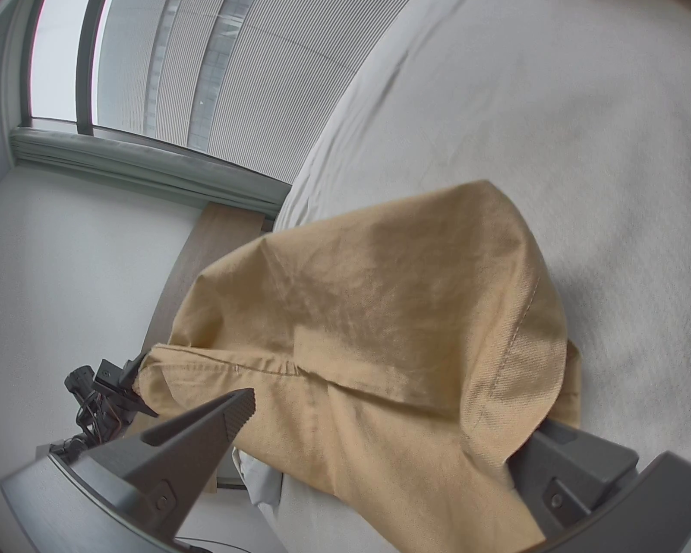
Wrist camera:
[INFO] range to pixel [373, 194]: 10 inches
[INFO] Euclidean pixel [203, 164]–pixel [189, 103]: 15 inches
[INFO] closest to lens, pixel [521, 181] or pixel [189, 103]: Pixel [521, 181]
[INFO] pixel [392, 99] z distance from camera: 12 inches
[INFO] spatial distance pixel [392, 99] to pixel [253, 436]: 18 inches
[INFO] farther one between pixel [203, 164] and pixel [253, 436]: Pixel [203, 164]
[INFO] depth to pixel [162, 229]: 42 inches
